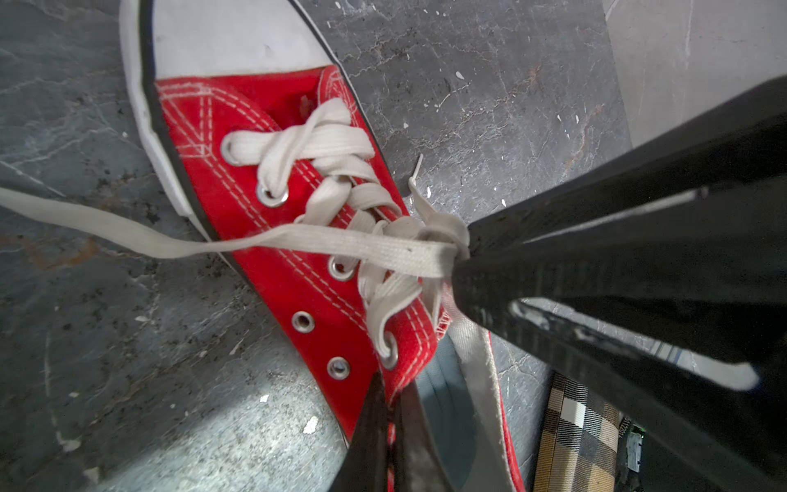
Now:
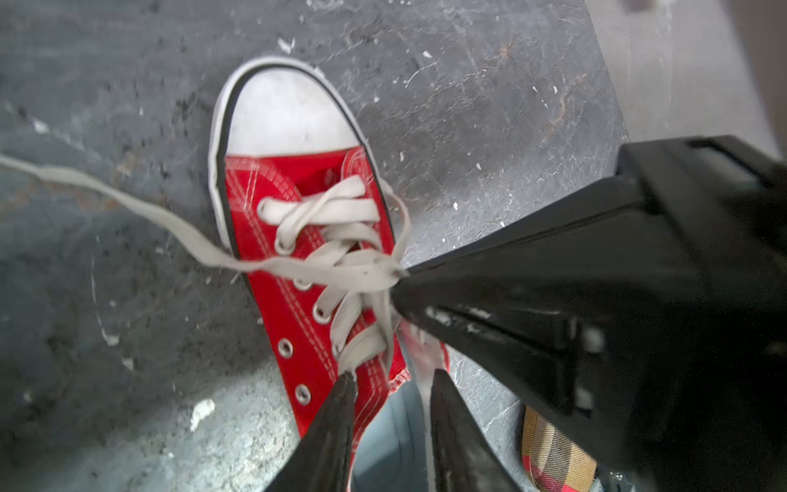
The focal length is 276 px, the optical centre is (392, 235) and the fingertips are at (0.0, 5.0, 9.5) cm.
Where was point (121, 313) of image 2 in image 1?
[85, 407]
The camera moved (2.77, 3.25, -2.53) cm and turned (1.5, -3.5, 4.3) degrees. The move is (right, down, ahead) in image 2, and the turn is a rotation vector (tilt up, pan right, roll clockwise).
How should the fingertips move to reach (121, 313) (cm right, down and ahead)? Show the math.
Match in image 1: (85, 407)
Lens distortion: small
Without the rotation = (85, 407) rotated by (-1.5, 3.5, -4.3) degrees = (129, 427)
Shift in y = 427 − 313 = 114 px
Pixels from centre = 427 − 235 = 192 px
Depth = (focal length × move down − pixels from centre × move ahead) / shift = (276 × 3.25 − 192 × (-2.53)) / 114 = (897 − (-485.76)) / 114 = 1382.76 / 114 = 12.1 cm
Right of the camera ≈ -12.0 cm
Down from the camera ≈ 3.2 cm
Offset = (right, down, depth) − fingertips = (-12.0, 3.2, 12.1) − (0.0, 5.0, 9.5) = (-12.0, -1.8, 2.6) cm
Would closing now pinch that exact spot? no
